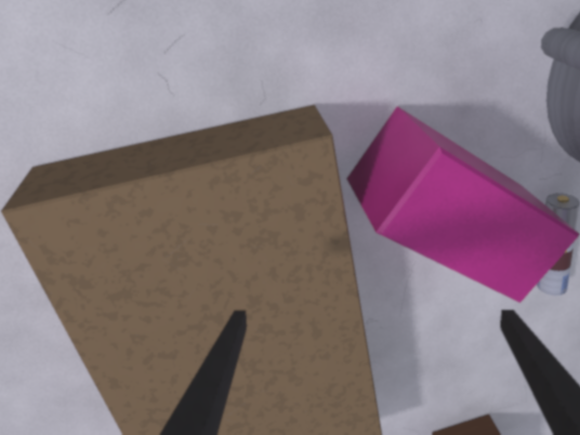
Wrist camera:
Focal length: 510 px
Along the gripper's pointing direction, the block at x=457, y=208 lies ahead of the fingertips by 37 mm.
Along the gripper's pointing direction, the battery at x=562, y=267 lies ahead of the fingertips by 91 mm.
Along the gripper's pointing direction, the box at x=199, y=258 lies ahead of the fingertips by 31 mm.
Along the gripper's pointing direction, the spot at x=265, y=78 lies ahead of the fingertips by 60 mm.
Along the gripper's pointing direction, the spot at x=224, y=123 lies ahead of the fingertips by 60 mm.
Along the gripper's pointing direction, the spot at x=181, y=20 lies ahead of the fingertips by 51 mm.
